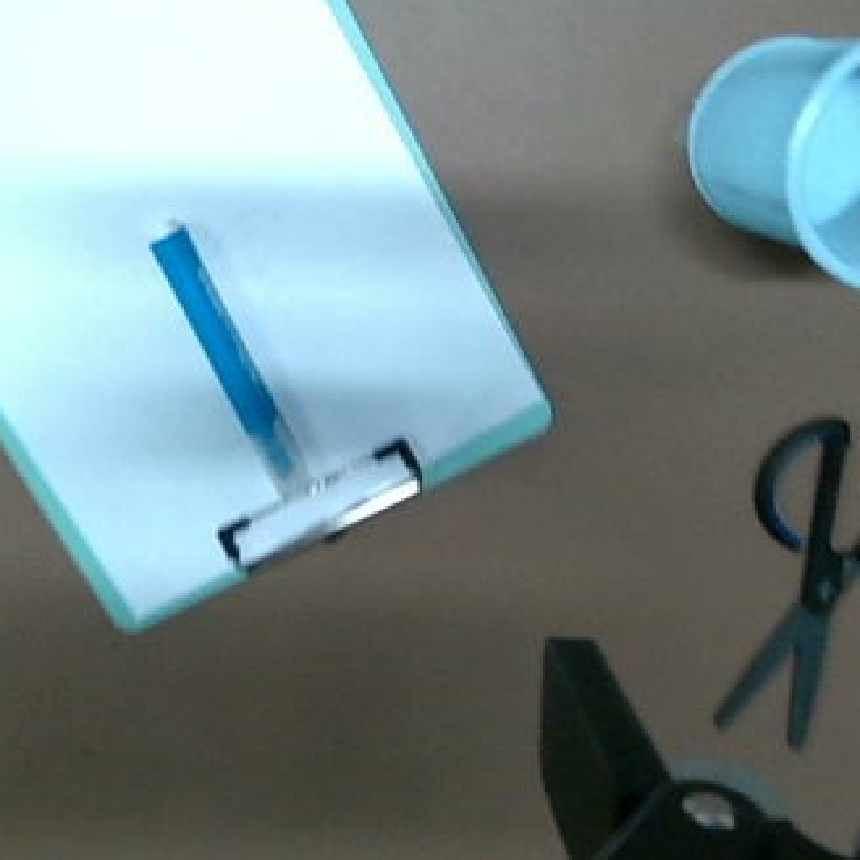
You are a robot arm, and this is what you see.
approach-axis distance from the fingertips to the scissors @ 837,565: 28.7 centimetres.
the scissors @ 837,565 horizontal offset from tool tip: 25.1 centimetres to the right.
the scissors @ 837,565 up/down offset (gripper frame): 9.9 centimetres down.
